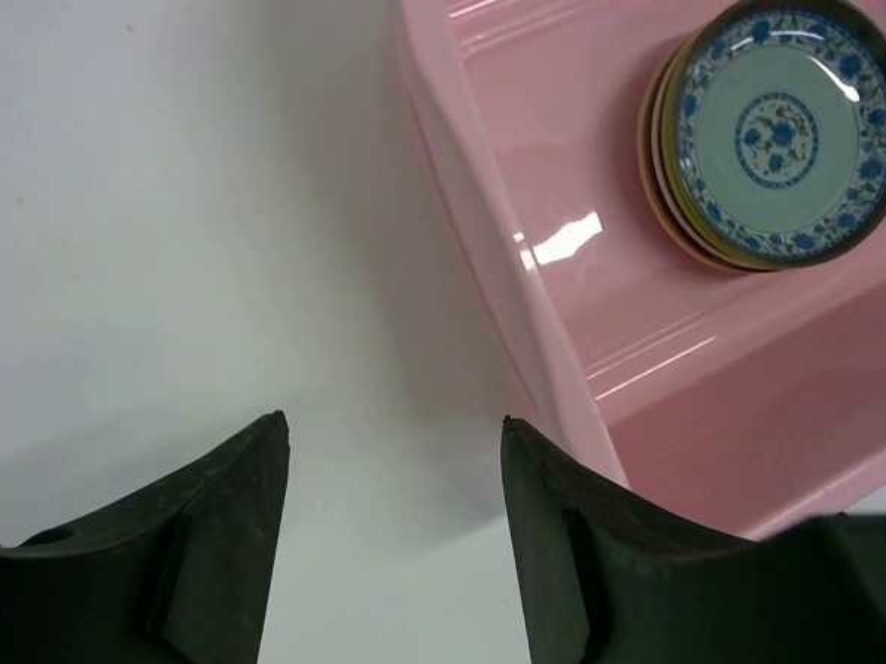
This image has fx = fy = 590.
Question: I need to line up with the blue plate at (781, 104). How far sideways in cm?
Answer: 21.3 cm right

Question: In the approach direction, what's the distance between the fingertips and the blue plate at (781, 104) in cm?
Answer: 24.0 cm

